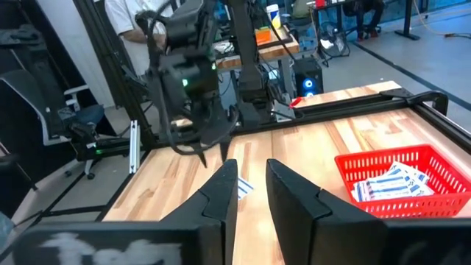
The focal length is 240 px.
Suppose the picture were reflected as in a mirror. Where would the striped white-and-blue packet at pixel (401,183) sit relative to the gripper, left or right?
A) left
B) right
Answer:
A
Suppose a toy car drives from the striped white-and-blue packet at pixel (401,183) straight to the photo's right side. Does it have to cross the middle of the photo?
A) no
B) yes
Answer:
A
